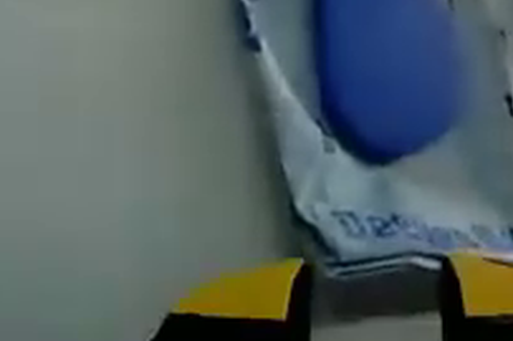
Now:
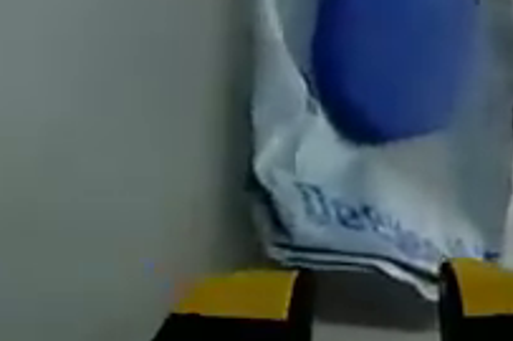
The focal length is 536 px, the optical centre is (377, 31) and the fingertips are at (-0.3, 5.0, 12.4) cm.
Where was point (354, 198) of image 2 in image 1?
[383, 211]
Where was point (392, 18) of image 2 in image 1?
[380, 51]
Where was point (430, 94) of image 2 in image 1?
[430, 107]
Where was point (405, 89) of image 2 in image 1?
[407, 110]
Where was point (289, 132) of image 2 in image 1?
[316, 172]
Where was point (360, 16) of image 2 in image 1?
[353, 57]
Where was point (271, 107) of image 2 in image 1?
[297, 157]
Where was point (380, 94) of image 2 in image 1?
[387, 121]
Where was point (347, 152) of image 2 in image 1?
[367, 174]
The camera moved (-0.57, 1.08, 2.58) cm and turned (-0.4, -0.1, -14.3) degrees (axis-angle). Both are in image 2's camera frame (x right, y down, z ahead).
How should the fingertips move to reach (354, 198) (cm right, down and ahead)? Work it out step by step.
Same point in image 1: (383, 211)
Lens distortion: small
Without the rotation = (383, 211) rotated by (0.4, 0.1, 14.3) degrees = (340, 203)
Disparity in x = 340 - 354 = -14 px
Pixels from centre = 340 - 377 = -37 px
Depth = (focal length * move right - pixels from centre * move ahead) / disparity = (536 * (-0.57) - (-37) * 2.58) / (-14) = (-305.52 - (-95.46)) / (-14) = -210.06 / (-14) = 15.0 cm
Right of the camera = (x - centre x) * depth / focal length = (354 - 377) * 15.0 / 536 = -0.6 cm
Down from the camera = (y - centre y) * depth / focal length = (198 - 31) * 15.0 / 536 = 4.7 cm
From the fingertips = (right, down, depth) - fingertips = (-0.6, 4.7, 15.0) - (-0.3, 5.0, 12.4) = (-0.3, -0.3, 2.6) cm
Would closing now pinch that exact spot? no
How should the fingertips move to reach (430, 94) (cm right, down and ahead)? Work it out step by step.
Same point in image 1: (430, 107)
Lens distortion: small
Without the rotation = (430, 107) rotated by (0.4, 0.1, 14.3) degrees = (411, 114)
Disparity in y = 114 - 94 = 20 px
Pixels from centre = 114 - 31 = 83 px
Depth = (focal length * move down - pixels from centre * move ahead) / disparity = (536 * 1.08 - 83 * 2.58) / 20 = (578.88 - 214.14) / 20 = 364.74 / 20 = 18.2 cm
Right of the camera = (x - centre x) * depth / focal length = (430 - 377) * 18.2 / 536 = 1.8 cm
Down from the camera = (y - centre y) * depth / focal length = (94 - 31) * 18.2 / 536 = 2.1 cm
From the fingertips = (right, down, depth) - fingertips = (1.8, 2.1, 18.2) - (-0.3, 5.0, 12.4) = (2.1, -2.9, 5.8) cm
Would closing now pinch that exact spot? no
